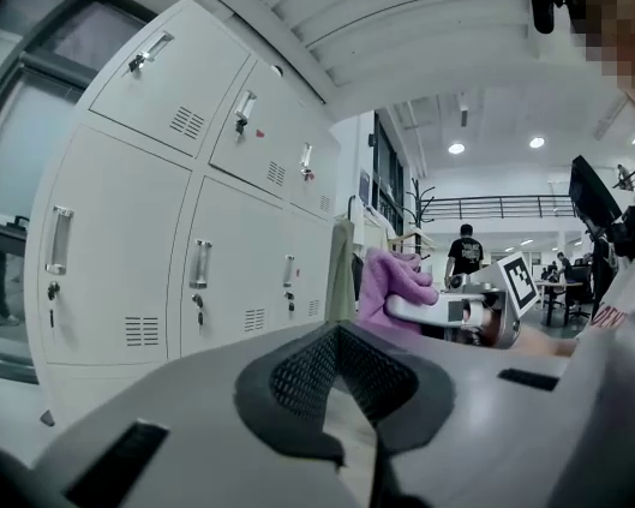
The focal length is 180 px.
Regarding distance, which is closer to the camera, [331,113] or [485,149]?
[331,113]

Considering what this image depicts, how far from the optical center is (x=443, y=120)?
342.4 centimetres

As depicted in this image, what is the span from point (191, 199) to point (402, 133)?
19.229 ft

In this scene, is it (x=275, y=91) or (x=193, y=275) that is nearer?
(x=193, y=275)

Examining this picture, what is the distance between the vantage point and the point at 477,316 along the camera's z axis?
140 millimetres

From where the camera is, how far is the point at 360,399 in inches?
3.41

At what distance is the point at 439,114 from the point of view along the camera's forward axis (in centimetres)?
329.6

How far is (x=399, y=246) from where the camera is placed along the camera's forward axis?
1621 mm

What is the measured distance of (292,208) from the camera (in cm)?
63.1

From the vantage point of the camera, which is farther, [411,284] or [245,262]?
[245,262]

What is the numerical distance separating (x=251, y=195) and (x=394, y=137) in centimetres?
544.9

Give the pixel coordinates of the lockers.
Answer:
(169, 239)

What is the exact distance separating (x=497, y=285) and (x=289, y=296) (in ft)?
1.884

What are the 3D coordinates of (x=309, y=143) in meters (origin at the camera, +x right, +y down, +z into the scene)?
(-0.043, -0.456, 0.670)

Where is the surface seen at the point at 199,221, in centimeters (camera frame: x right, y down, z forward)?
(-27.3, -6.9, 38.1)

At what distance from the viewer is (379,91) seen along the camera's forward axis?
3.766 feet

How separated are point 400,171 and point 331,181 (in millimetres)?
6183

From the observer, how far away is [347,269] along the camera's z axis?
1345mm

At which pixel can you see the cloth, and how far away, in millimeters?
(393, 287), 158 millimeters
